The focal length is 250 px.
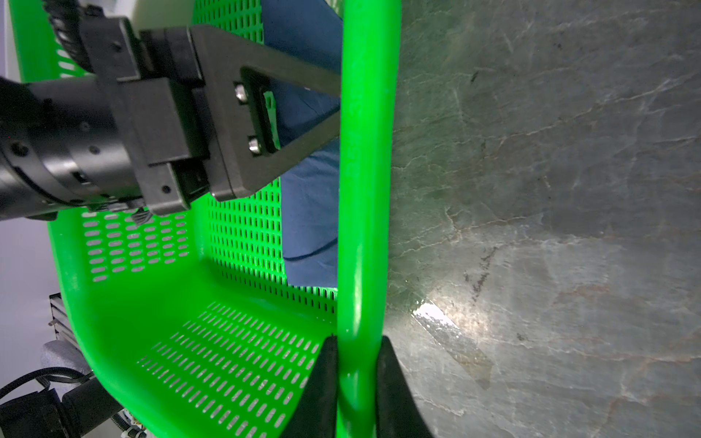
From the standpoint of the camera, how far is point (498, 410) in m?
0.158

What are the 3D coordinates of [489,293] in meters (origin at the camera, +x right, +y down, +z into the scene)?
(0.083, 0.048, 0.151)

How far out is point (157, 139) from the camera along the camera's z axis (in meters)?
0.091

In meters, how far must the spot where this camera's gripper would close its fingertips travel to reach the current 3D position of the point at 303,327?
0.115

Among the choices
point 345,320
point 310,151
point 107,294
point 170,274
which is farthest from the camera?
point 170,274

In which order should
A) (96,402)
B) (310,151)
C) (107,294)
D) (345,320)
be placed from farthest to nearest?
(96,402)
(107,294)
(310,151)
(345,320)

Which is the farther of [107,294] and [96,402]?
[96,402]

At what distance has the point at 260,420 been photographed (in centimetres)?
14.2

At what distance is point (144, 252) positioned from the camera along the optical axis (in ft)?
0.709

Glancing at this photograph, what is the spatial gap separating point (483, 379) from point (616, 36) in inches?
7.37

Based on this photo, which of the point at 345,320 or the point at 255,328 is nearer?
the point at 345,320

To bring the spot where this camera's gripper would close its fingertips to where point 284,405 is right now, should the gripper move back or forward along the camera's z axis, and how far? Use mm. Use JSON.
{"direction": "forward", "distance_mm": 54}

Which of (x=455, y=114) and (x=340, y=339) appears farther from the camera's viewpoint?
(x=455, y=114)

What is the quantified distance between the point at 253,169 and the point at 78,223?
0.583 ft

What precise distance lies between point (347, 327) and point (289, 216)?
11.3 cm

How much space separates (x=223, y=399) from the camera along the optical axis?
0.153 metres

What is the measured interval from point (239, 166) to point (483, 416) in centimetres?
20.7

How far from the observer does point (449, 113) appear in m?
0.147

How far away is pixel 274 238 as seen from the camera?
208 millimetres

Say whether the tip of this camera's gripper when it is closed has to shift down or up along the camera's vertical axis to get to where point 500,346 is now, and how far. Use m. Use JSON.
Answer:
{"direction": "down", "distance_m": 0.028}

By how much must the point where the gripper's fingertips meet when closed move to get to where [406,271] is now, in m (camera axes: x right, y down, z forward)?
(0.038, -0.011, 0.078)

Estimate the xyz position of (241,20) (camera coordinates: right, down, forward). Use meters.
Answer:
(-0.089, -0.141, 0.194)

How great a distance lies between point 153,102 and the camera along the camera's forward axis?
0.089 m

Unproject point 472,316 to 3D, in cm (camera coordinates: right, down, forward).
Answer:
(7.5, 6.3, 15.7)

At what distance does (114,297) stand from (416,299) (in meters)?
0.243

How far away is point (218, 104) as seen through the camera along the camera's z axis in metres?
0.102

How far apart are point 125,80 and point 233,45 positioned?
1.58 inches
